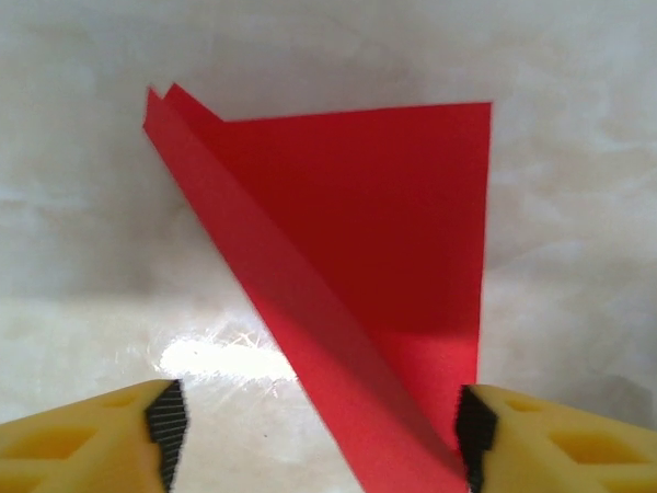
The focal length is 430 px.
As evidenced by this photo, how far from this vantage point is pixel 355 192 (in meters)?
0.112

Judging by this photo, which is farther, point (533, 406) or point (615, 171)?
point (615, 171)

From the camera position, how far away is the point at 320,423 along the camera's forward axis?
0.134m

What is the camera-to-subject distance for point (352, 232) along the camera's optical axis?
4.47 inches

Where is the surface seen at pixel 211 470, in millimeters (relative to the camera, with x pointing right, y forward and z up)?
(-37, 135, -71)

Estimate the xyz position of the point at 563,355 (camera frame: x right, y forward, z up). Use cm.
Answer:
(7.5, 13.8, -3.5)

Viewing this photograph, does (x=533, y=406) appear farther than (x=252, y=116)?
No

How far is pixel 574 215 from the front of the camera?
0.125 metres

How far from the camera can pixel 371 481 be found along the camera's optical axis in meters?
0.139

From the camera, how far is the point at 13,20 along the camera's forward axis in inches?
3.77

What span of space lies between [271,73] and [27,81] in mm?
58

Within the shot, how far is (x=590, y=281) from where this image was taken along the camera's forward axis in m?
0.131

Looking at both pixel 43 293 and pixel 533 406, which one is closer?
pixel 533 406

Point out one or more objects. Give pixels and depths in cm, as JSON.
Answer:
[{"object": "paper plane", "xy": [381, 231], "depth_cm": 11.4}]

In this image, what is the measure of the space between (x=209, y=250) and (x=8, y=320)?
0.059 metres

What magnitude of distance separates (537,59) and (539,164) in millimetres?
27

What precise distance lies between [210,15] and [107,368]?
99 millimetres

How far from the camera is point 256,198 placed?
0.361ft
